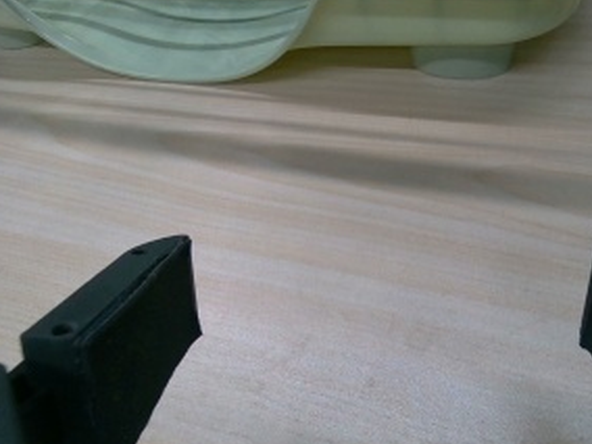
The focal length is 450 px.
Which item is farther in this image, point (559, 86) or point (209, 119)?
point (209, 119)

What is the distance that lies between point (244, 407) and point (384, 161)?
0.104m

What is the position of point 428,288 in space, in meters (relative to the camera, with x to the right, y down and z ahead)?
(0.043, 0.022, 0.143)

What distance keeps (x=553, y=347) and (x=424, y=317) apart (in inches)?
1.49

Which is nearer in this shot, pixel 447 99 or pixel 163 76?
pixel 447 99

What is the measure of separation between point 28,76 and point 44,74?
0.012 m

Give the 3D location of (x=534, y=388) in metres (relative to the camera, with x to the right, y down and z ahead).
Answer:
(0.066, 0.046, 0.117)

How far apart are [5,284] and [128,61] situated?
135mm

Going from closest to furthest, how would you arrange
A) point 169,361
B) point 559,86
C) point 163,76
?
point 169,361 → point 559,86 → point 163,76

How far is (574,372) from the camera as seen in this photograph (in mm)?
118

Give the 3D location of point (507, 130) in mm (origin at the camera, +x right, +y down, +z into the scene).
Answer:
(86, -37, 176)

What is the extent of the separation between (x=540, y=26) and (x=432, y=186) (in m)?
0.077

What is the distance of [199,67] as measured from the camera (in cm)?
24.1

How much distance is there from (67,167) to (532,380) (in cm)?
21.1

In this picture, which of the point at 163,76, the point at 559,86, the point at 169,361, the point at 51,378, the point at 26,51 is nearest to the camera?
the point at 51,378

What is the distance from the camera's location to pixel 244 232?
173 millimetres

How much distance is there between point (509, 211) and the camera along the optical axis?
15.4 cm

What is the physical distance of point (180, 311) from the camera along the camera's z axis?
0.090m

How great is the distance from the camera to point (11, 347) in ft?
0.543

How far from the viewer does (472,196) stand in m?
0.161

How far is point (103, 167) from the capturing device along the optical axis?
0.216m

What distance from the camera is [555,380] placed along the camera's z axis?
0.117 meters

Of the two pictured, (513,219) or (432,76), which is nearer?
(513,219)
